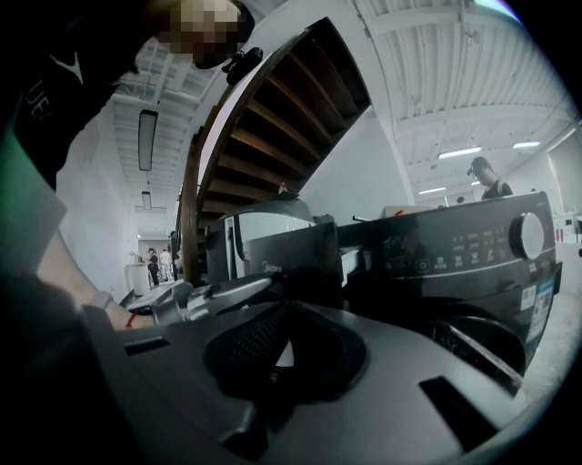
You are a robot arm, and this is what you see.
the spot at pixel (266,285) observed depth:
0.17 m.
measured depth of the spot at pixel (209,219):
1.54 m.
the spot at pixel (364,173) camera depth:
1.53 m.
